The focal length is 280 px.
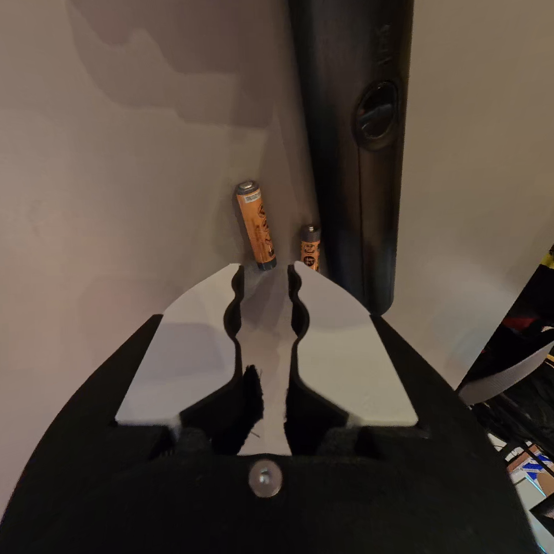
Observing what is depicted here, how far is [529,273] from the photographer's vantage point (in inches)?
11.58

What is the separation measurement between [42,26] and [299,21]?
7.5 cm

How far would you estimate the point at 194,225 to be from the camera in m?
0.123

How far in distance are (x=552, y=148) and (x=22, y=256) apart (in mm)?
308

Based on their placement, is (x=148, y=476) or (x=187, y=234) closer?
(x=148, y=476)

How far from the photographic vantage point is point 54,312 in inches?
4.59

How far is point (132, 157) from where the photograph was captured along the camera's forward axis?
0.329ft

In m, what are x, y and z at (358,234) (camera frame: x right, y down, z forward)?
(0.040, -0.021, 0.139)

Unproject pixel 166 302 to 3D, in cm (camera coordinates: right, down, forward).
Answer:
(-5.7, 1.3, 13.7)

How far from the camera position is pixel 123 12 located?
8.2cm

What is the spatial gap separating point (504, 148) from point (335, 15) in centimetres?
15.1

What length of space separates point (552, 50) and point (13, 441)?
35.4cm

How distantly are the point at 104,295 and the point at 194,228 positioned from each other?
5.1 centimetres

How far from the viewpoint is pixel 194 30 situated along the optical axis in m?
0.090

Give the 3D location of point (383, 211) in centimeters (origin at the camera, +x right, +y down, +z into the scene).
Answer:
(5.1, -3.1, 13.6)

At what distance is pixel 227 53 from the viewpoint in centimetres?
9.7

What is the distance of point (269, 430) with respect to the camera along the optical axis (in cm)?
25.3

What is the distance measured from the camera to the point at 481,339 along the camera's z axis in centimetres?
34.4

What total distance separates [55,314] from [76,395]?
74 millimetres

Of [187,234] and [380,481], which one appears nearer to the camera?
[380,481]
